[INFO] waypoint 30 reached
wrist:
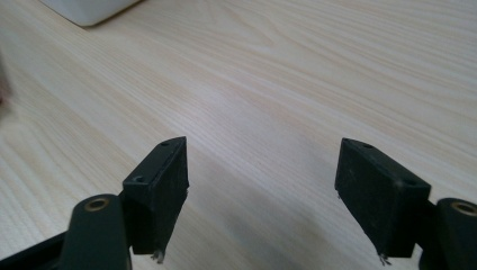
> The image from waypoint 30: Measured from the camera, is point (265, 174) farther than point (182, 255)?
Yes.
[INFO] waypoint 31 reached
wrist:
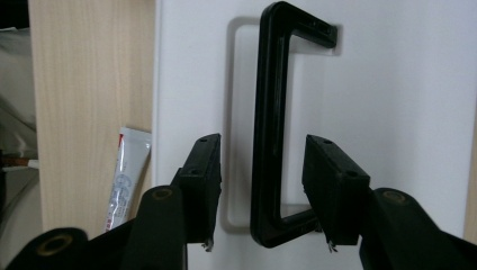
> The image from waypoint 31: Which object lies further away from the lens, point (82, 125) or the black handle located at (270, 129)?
Point (82, 125).
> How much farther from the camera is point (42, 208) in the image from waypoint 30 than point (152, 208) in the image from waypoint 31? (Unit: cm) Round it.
7 centimetres.
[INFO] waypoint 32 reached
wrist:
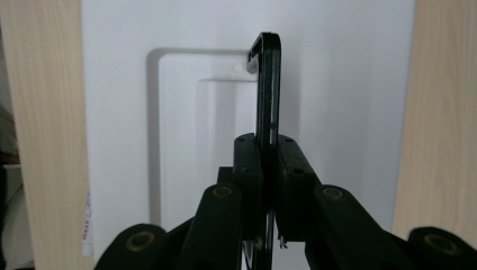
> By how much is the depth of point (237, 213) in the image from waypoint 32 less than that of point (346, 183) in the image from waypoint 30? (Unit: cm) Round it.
3 centimetres.
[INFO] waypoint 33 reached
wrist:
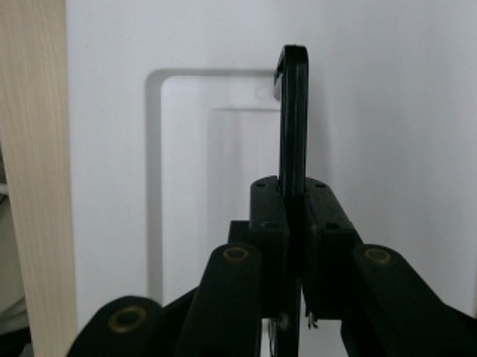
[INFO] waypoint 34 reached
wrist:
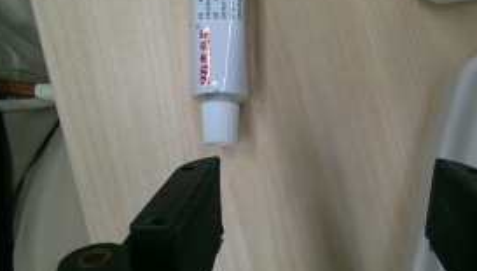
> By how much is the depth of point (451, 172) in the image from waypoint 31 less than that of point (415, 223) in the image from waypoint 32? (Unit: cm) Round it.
17 centimetres.
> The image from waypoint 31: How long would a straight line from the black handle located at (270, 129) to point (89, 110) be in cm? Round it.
About 22 centimetres.
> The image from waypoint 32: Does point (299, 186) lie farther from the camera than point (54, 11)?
No.
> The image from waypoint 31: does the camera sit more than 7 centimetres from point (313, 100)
Yes.
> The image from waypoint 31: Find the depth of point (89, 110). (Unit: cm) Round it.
About 25 centimetres.
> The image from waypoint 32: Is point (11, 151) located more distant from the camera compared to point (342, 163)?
Yes.
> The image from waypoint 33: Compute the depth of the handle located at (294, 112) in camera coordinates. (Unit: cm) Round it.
About 9 centimetres.
